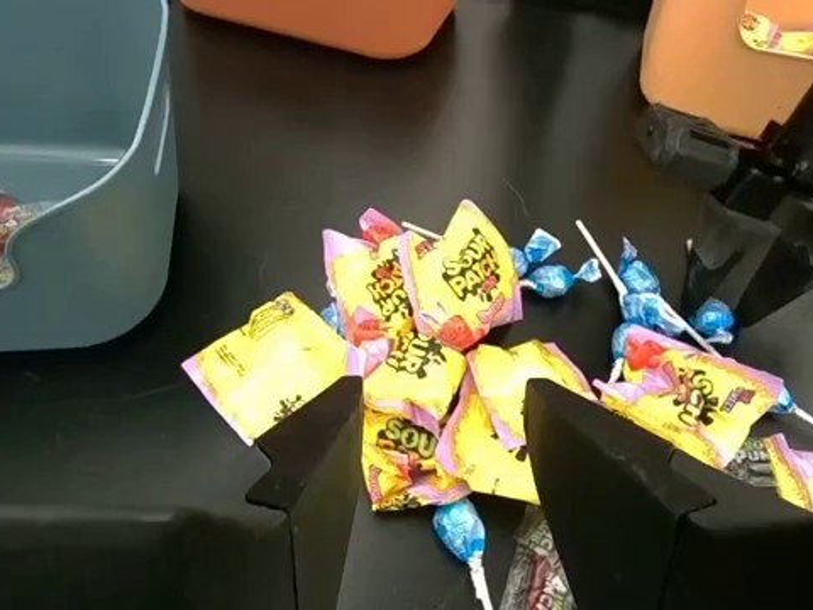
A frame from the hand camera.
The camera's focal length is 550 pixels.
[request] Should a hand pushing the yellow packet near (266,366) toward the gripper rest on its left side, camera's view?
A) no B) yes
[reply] B
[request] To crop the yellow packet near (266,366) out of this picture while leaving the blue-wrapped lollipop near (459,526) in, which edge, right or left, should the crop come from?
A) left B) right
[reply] A
